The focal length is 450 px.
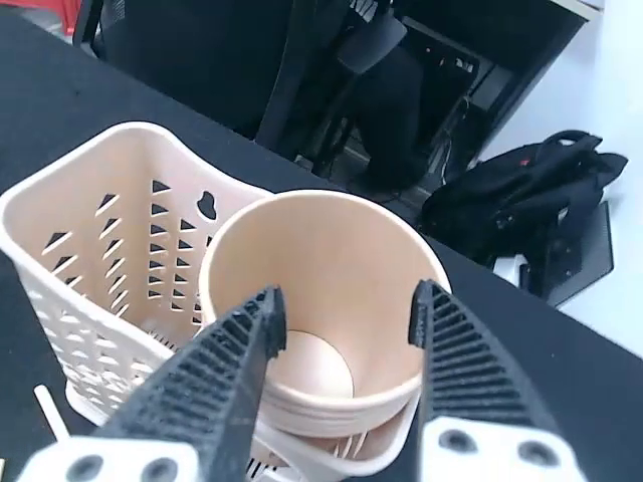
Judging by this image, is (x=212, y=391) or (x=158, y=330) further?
(x=158, y=330)

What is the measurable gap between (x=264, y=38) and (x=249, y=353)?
63.5cm

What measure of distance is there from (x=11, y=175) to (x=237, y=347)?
0.988ft

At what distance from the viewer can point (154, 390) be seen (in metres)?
0.091

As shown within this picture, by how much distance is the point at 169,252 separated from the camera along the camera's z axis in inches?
9.49

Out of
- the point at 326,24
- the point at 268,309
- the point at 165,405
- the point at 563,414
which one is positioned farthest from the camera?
the point at 326,24

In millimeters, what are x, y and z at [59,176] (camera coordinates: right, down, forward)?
(-96, -23, 161)

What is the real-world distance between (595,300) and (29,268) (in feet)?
2.832

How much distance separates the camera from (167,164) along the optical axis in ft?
0.652

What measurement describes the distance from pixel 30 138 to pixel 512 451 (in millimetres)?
385

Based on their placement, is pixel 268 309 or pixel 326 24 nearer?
pixel 268 309

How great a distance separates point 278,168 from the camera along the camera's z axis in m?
0.409

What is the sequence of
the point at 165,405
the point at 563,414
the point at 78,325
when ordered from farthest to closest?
the point at 563,414 > the point at 78,325 > the point at 165,405

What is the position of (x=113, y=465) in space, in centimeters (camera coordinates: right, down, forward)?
(-3.5, 3.5, 7.2)

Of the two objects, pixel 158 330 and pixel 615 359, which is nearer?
pixel 158 330

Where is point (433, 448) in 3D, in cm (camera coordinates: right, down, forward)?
(1.7, 3.5, 7.6)

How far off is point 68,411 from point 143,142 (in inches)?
6.25

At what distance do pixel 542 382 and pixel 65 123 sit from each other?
0.430 metres

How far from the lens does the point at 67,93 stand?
14.91 inches

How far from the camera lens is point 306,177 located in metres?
0.416

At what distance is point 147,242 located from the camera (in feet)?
0.780

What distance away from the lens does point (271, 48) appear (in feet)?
2.156

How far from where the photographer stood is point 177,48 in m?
0.701
